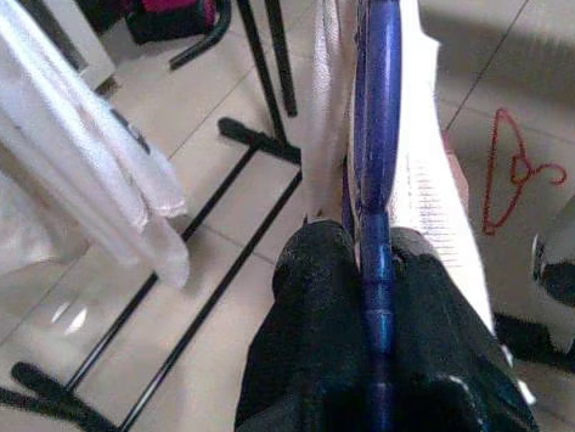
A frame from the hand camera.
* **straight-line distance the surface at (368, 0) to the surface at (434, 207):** 0.050 meters
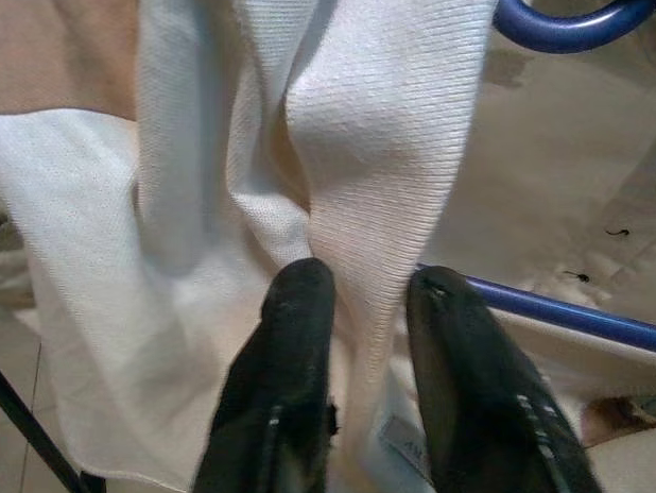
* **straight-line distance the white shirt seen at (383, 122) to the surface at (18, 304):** 0.516 meters
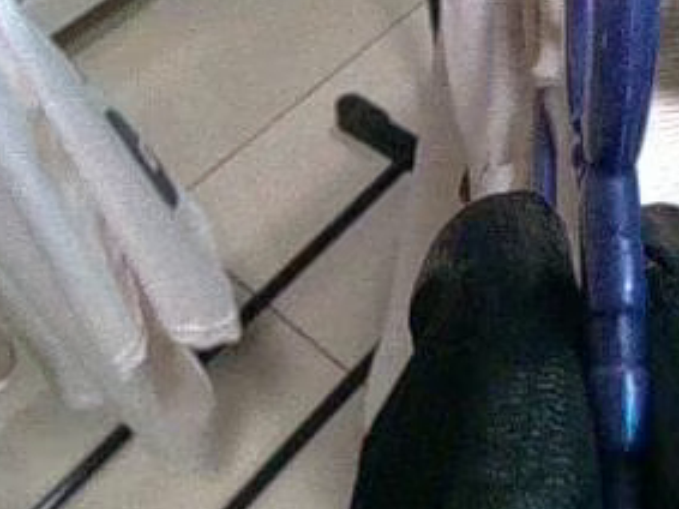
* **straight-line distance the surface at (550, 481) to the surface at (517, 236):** 0.023 meters
